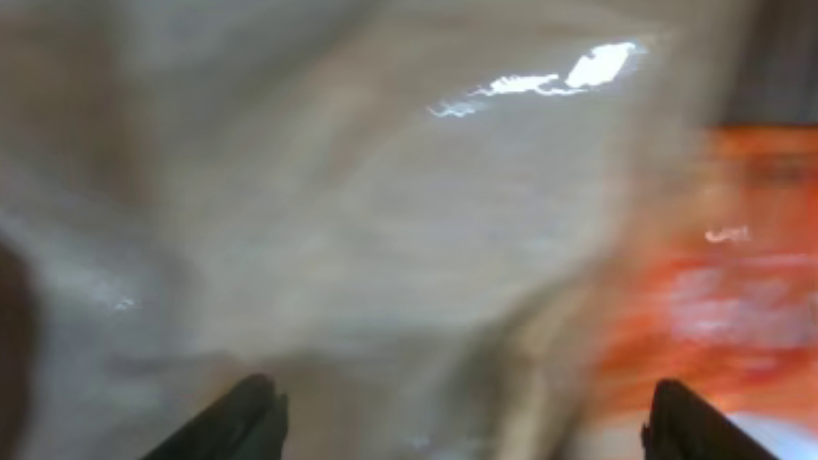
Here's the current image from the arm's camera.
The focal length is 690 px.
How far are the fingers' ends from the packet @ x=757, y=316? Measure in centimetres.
5.3
